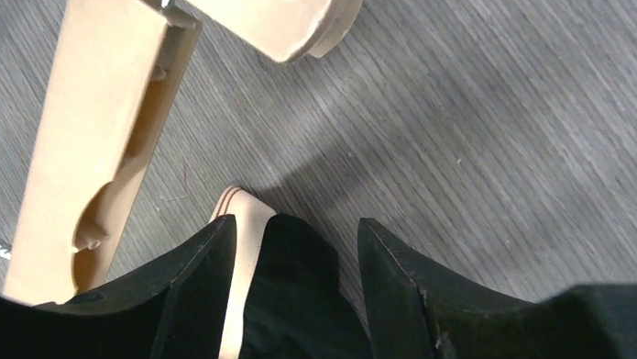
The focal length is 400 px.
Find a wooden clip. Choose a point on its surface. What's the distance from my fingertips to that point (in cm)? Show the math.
Where the fingertips would meet: pixel (294, 225), depth: about 14.9 cm
Wooden clip: pixel (127, 39), depth: about 7.9 cm
Forward = object depth - fingertip depth = 7.9 - 14.9 = -7.0 cm
Right of the fingertips: about -3.2 cm
Down from the fingertips: about -4.5 cm
Total distance = sqrt(forward^2 + right^2 + down^2) = sqrt((-7.0)^2 + (-3.2)^2 + (-4.5)^2) = 8.9 cm
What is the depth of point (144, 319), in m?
0.062
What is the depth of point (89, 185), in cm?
9.4
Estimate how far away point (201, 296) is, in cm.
9.7
